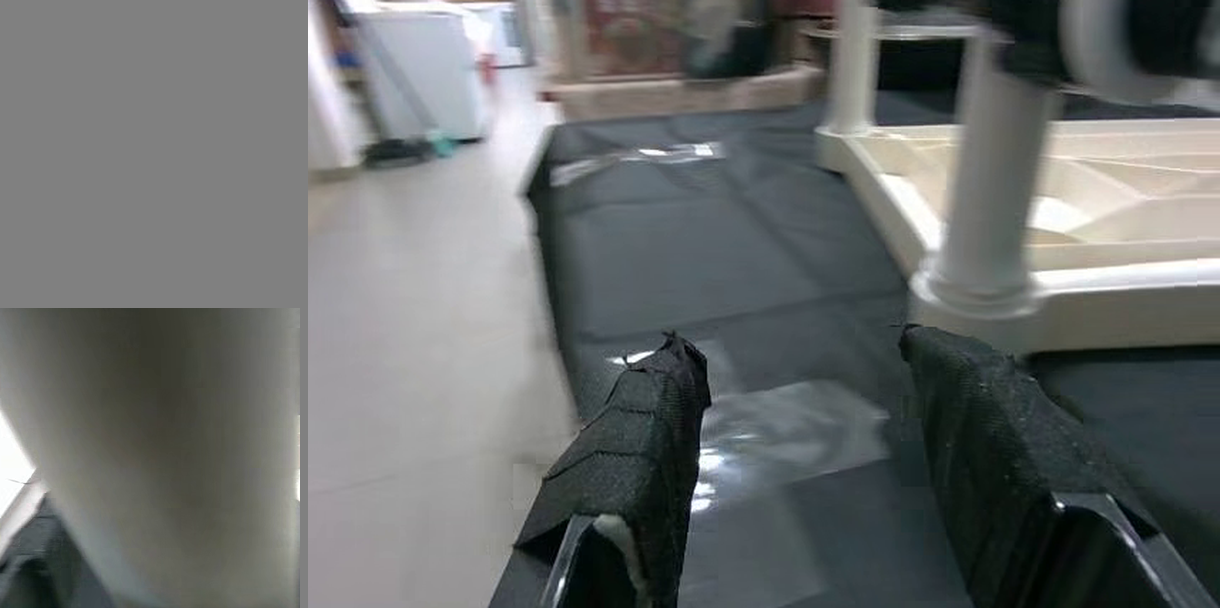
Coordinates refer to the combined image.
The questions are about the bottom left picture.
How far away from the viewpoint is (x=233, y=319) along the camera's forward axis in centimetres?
3.7

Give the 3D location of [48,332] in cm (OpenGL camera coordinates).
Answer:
(-1.5, 1.9, -3.7)

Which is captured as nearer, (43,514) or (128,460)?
(128,460)

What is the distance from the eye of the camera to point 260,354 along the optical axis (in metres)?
0.04

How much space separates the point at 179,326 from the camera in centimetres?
3.7

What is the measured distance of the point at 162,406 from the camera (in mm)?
40

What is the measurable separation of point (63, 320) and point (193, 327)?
1.9cm

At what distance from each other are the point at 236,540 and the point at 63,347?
4.7 centimetres

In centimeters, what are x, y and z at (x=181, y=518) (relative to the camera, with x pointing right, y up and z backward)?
(0.6, -1.1, -4.8)

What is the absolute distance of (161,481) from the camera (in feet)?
0.15

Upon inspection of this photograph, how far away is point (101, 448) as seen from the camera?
43 millimetres

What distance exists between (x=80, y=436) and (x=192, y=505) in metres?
0.02

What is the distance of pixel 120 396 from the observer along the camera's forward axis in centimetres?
4.0

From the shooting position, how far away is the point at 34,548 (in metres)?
0.06

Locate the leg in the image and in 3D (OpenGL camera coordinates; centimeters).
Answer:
[147, 451], at (0.0, 0.1, -4.3)

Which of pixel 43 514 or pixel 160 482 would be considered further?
pixel 43 514
